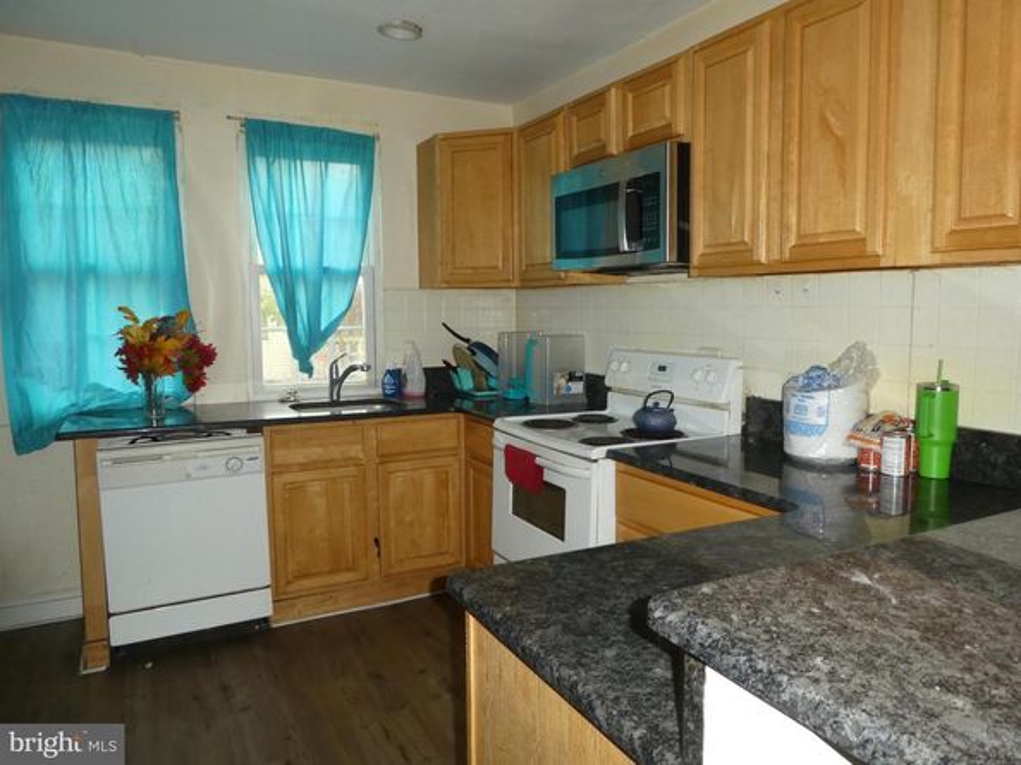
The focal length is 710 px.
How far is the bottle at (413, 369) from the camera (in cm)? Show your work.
Edges: (411, 341), (415, 398)
Physical size ≈ 30.0 cm
Apparent size = √((415 - 411)² + (398 - 341)²) = 57 px
Distance = focal length × physical size / apparent size = 710 × 30.0 / 57 = 373.7 cm
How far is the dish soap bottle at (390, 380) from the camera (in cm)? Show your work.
Edges: (392, 366), (392, 399)
Physical size ≈ 17.2 cm
Apparent size = 399 - 366 = 33 px
Distance = focal length × physical size / apparent size = 710 × 17.2 / 33 = 370.1 cm
